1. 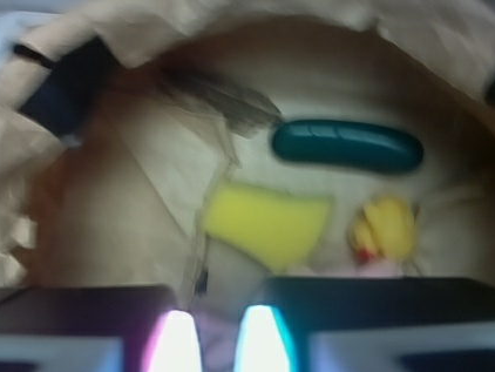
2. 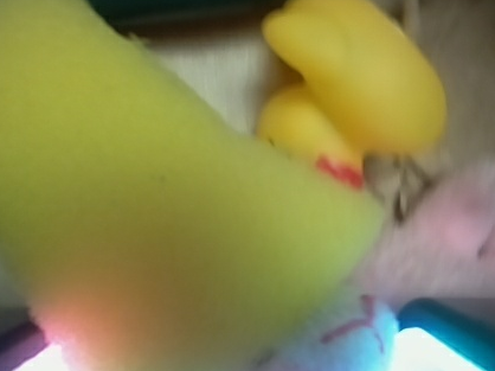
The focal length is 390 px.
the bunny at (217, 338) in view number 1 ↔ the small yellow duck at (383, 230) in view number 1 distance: 4.2 inches
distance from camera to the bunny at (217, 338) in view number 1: 8.5 inches
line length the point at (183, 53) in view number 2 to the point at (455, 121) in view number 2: 2.4 inches
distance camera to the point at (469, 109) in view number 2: 3.4 inches
